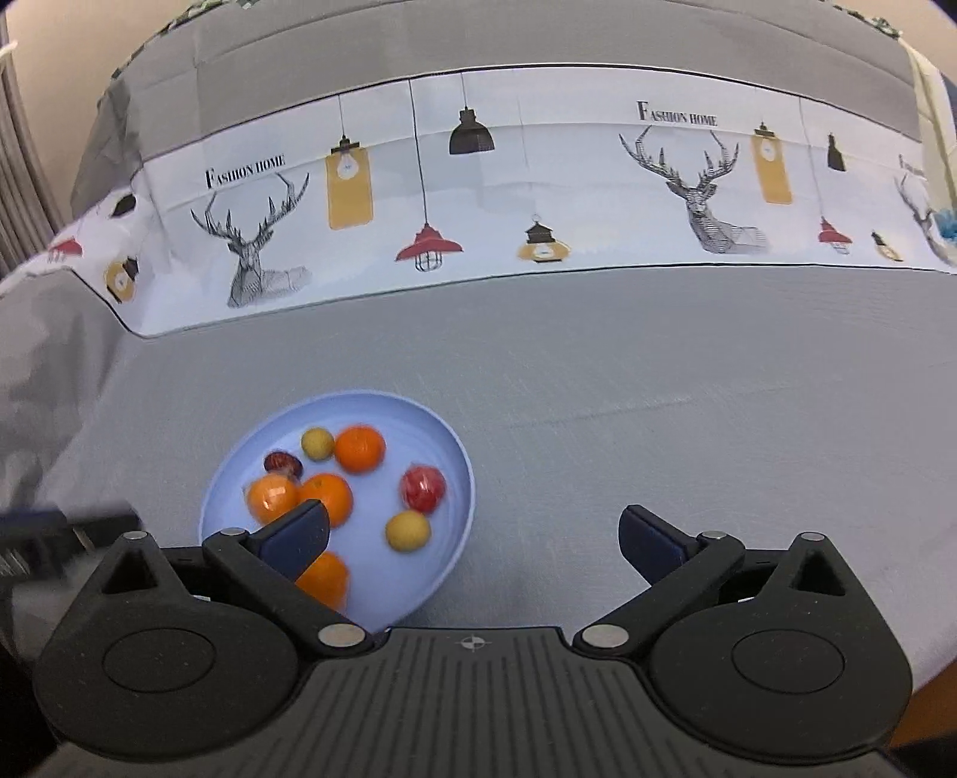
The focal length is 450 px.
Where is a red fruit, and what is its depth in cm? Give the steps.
Location: (423, 485)
Edges: (401, 477), (442, 497)
Size in the image = √((442 - 401)² + (497 - 477)²) = 46 px
Actual size ≈ 2.9 cm
Distance from the camera = focal length · actual size / size in the image = 450 · 2.9 / 46 = 28.4 cm
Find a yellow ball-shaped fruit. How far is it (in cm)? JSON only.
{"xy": [407, 530], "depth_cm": 26.7}
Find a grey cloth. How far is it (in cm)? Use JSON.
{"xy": [759, 403], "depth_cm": 32.7}
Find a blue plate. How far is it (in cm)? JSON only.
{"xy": [390, 584], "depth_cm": 25.9}
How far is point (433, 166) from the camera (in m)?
0.525
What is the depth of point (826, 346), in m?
0.364
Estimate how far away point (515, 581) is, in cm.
25.7
